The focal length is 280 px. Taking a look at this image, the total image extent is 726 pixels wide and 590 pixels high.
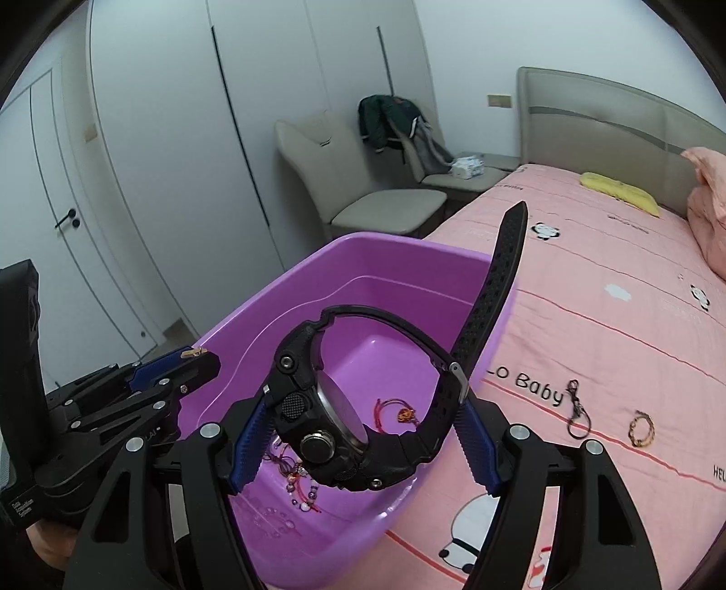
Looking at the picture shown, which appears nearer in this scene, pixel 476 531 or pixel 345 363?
pixel 476 531

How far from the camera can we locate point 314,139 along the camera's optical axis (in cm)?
97.8

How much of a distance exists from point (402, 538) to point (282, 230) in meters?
1.210

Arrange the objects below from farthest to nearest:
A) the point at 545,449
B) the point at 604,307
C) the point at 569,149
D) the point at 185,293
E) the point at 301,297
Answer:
the point at 569,149 → the point at 185,293 → the point at 604,307 → the point at 301,297 → the point at 545,449

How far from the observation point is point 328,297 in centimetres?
38.8

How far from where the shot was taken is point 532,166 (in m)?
1.216

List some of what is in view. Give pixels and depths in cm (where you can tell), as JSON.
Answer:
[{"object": "black sport watch", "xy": [327, 427], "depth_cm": 9.4}, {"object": "black clasp cord", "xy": [576, 409]}, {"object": "gold-tone bracelet", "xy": [641, 429]}, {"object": "pink bed", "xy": [613, 327]}, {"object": "purple plastic bin", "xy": [254, 318], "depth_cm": 30.4}]

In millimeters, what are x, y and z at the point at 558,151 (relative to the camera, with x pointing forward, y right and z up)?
(1101, 1096, 896)

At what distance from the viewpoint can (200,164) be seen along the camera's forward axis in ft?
2.659

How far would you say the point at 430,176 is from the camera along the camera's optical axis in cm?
131.2

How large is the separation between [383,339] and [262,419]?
1.254ft

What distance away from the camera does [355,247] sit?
389 millimetres

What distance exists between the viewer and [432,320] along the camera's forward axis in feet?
1.260

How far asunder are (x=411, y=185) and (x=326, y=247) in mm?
1564

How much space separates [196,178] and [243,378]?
0.914m

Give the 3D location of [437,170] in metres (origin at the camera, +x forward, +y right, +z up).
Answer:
(1.278, 0.372, 0.718)

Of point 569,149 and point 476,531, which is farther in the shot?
point 569,149

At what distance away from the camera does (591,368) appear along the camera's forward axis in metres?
0.332
